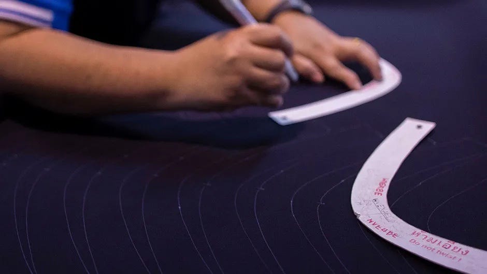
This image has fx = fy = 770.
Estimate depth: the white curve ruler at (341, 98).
I'd say 989 mm.
